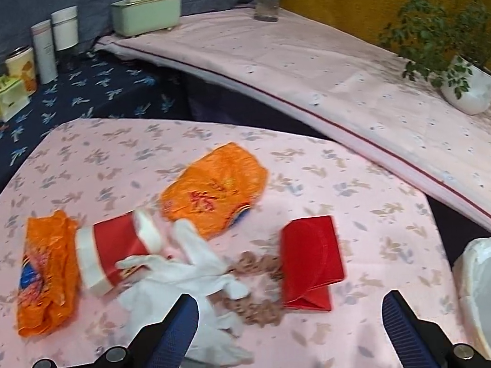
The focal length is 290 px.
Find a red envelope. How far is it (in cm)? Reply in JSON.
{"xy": [309, 245], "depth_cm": 26.3}
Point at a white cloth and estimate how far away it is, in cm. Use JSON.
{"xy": [148, 300], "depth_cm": 19.0}
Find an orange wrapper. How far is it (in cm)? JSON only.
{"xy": [213, 193], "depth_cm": 31.1}
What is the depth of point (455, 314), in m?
0.283
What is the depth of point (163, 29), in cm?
67.0
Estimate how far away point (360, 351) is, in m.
0.246
